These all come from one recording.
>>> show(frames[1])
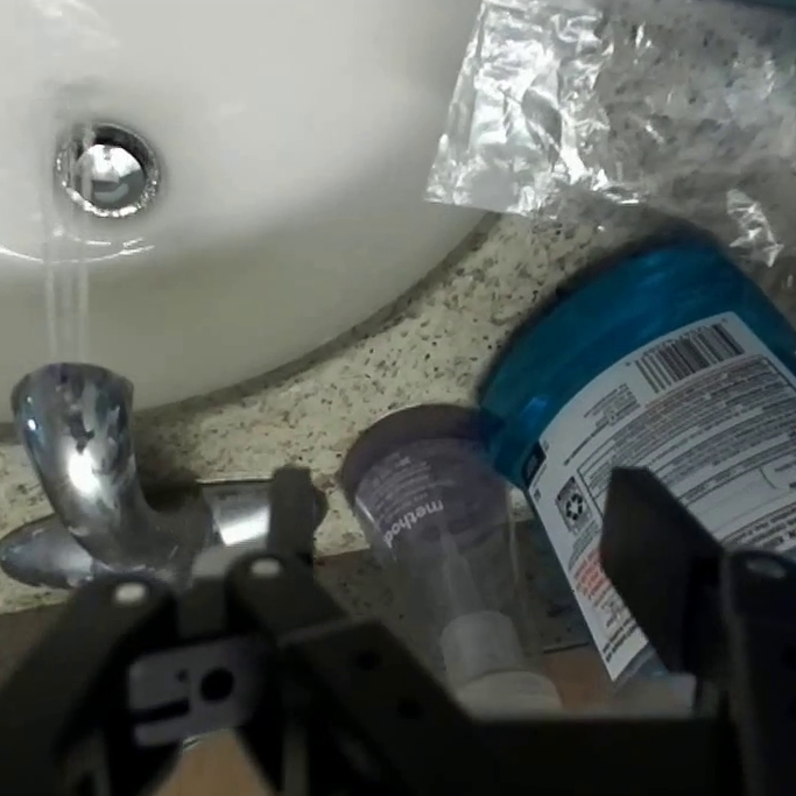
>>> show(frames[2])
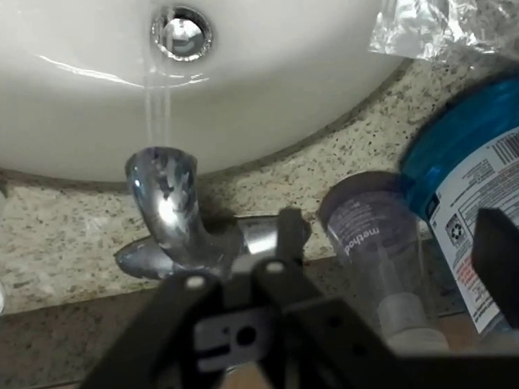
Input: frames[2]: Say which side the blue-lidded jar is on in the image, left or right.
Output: Right.
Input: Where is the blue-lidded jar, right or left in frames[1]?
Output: Right.
